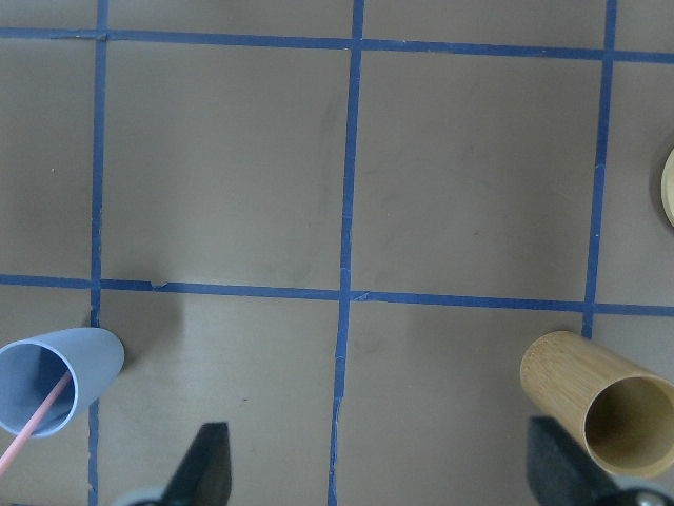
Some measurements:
Q: what sideways move puts the gripper in line with the bamboo cup located at <614, 405>? Roughly is fine.
A: 9 inches to the right
Q: Along the gripper's pointing direction, would the bamboo cup located at <614, 405> lie beyond a 5 inches advance?
A: yep
